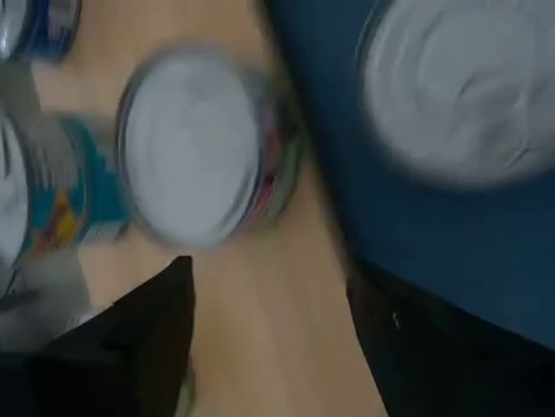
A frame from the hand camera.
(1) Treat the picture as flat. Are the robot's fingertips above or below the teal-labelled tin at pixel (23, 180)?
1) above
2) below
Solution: 2
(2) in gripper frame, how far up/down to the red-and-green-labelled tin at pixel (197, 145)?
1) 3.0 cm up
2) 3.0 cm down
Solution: 1
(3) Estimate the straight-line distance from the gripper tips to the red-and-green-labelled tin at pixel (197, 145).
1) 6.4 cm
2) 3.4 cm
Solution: 1
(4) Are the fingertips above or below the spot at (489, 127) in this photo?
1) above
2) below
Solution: 2
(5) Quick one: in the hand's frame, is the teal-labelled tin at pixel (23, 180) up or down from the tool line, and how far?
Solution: 1.1 cm up
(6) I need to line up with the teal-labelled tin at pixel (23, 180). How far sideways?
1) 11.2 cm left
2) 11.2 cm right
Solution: 1
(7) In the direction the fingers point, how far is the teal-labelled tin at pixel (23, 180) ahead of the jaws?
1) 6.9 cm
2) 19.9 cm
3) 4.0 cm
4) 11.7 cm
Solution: 1
